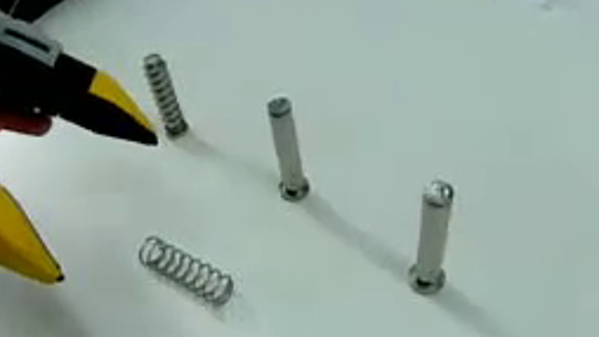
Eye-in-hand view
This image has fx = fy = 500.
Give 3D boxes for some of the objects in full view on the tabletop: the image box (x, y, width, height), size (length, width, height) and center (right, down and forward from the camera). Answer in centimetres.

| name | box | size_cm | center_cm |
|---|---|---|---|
| silver metal pin | [408, 179, 47, 116] | [1.3, 0.9, 5.7] | [5.4, 3.0, 19.9] |

